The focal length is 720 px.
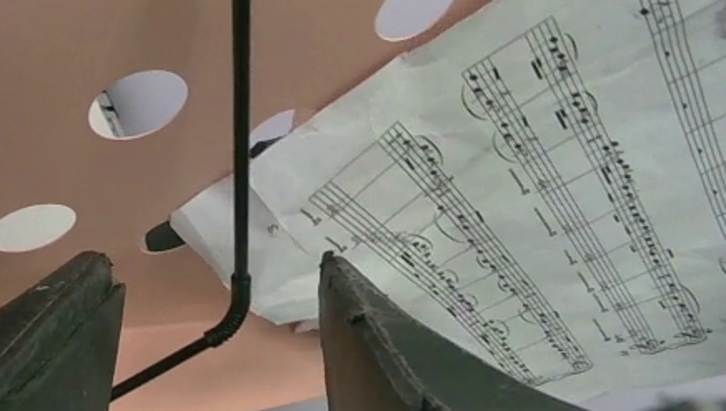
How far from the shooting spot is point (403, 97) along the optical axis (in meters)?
0.177

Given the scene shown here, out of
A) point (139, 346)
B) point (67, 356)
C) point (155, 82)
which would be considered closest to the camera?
point (67, 356)

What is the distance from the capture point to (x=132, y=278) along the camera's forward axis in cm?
20.0

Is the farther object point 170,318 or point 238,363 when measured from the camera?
point 238,363

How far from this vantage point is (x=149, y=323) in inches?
9.17

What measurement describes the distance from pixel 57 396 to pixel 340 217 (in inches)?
4.19

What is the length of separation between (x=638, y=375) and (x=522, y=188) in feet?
0.408

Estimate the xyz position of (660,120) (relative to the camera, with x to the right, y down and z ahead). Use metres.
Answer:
(0.076, -0.022, 0.203)

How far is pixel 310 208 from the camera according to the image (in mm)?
187

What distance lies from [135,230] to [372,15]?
8.0 centimetres

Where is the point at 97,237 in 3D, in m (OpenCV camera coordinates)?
(-0.066, 0.008, 0.171)

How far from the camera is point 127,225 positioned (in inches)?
6.81

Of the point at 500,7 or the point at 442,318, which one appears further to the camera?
the point at 442,318

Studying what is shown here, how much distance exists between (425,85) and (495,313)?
10.5 cm

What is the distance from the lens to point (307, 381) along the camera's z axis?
0.956 feet

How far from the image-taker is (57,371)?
0.315 feet

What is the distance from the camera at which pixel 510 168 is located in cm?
20.3
